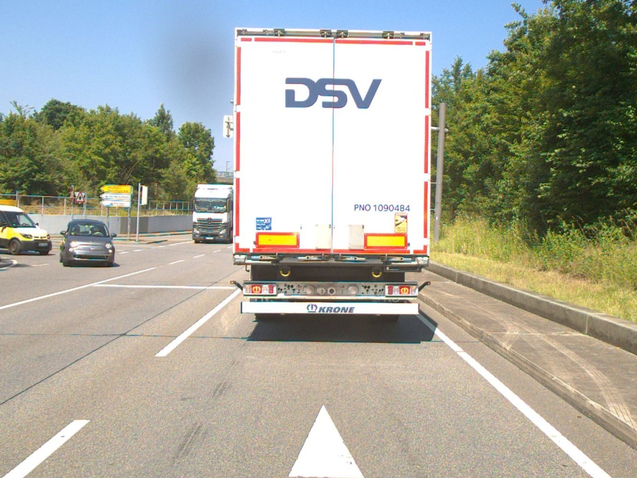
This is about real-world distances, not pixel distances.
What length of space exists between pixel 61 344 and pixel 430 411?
17.4ft

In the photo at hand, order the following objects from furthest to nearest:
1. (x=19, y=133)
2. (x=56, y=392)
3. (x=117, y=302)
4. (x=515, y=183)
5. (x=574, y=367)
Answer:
(x=19, y=133) > (x=515, y=183) > (x=117, y=302) > (x=574, y=367) > (x=56, y=392)

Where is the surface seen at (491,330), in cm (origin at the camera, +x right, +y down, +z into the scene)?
(243, 123, 1083)

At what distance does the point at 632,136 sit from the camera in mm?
17449

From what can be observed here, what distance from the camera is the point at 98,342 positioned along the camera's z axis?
10.1 metres

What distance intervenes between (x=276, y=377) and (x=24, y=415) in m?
2.54

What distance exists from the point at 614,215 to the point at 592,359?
10447mm

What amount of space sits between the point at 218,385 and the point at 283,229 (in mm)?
3210

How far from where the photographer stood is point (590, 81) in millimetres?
22655

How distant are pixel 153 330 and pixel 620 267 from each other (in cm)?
853

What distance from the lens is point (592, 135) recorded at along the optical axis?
18.5m

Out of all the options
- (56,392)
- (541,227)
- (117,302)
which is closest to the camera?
(56,392)

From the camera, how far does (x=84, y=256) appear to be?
25.9m

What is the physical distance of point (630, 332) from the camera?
9.36 meters

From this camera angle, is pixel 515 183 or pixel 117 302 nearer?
pixel 117 302

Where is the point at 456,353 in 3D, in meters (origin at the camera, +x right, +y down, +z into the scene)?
(1.74, 1.38, 9.76)

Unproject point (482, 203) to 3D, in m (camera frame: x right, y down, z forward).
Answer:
(6.98, -1.43, 32.97)

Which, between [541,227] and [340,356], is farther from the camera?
[541,227]

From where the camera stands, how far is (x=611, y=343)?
32.1 ft

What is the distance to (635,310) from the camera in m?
11.7

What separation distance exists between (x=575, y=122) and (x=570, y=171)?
50.0 inches

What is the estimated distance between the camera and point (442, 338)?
1081 centimetres
